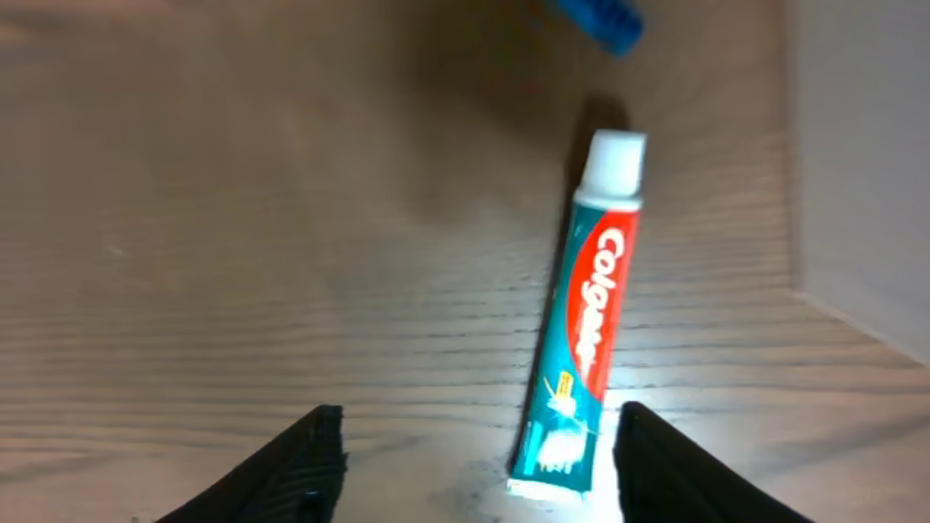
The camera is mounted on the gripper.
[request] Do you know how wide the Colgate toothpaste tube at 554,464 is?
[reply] Around 2.3 cm.
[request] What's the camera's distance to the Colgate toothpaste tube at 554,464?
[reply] Around 17.9 cm.
